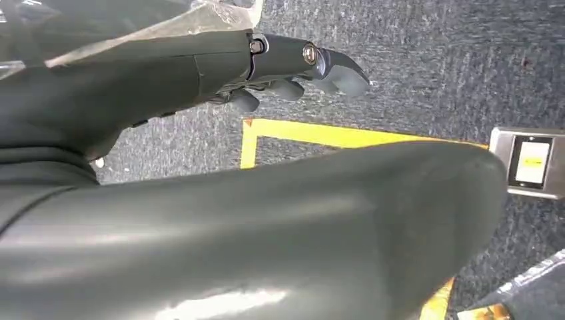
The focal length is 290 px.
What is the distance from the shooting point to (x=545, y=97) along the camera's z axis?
0.450 m

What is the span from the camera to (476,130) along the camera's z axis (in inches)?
19.51

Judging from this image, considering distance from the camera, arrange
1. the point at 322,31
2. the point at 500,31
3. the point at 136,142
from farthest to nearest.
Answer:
the point at 136,142 → the point at 322,31 → the point at 500,31

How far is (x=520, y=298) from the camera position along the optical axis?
1.613ft

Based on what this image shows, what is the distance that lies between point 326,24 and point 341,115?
0.622ft

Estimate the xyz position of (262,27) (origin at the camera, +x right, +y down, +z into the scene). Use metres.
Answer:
(-0.059, -0.308, 0.654)

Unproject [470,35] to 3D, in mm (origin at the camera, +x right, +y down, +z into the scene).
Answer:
(312, -216, 483)

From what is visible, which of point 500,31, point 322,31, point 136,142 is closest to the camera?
point 500,31

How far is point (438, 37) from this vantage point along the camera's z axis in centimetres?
50.3

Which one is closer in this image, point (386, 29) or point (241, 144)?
point (386, 29)

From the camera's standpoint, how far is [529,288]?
1.586 feet

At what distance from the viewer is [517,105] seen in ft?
1.528

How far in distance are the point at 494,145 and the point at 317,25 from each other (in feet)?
1.330

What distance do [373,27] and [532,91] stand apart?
288 millimetres

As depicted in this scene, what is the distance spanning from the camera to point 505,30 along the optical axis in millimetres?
461

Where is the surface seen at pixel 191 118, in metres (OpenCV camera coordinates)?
(-0.267, -0.121, 0.794)

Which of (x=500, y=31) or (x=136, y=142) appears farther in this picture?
(x=136, y=142)

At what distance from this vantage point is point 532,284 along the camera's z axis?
48.1cm

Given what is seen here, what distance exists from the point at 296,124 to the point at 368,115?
6.44 inches

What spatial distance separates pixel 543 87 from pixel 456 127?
0.433 feet

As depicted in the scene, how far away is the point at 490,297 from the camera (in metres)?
0.513

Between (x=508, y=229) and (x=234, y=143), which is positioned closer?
(x=508, y=229)

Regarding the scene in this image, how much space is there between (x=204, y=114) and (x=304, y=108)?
0.296m
